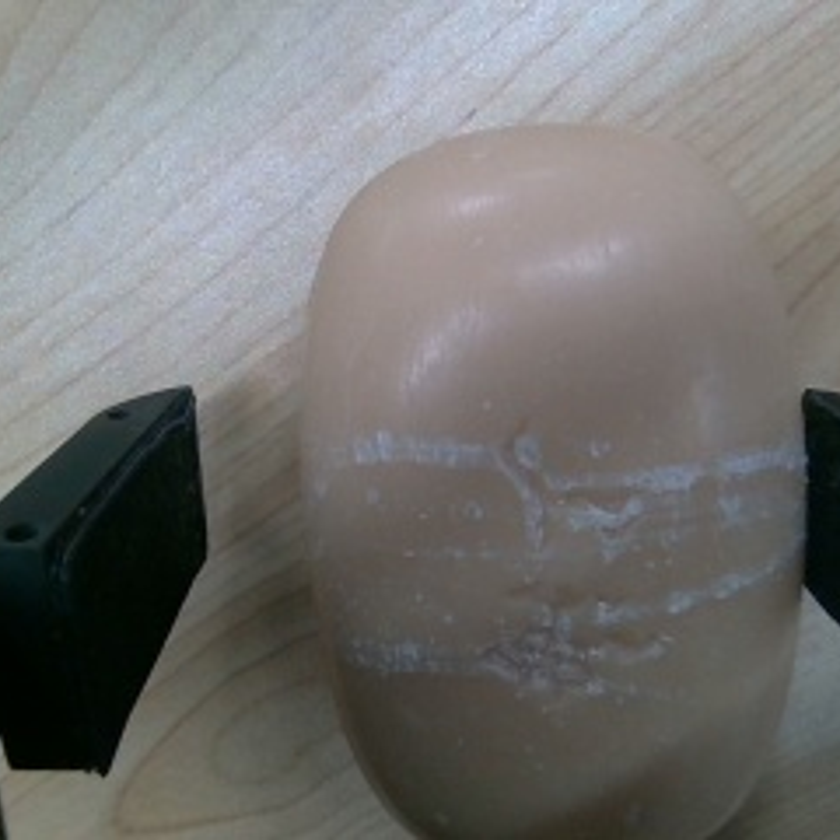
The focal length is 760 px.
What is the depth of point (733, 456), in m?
0.071
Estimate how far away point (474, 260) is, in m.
0.070
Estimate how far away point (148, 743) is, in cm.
11.7
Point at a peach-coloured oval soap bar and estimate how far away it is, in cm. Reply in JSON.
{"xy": [554, 435], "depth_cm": 6.9}
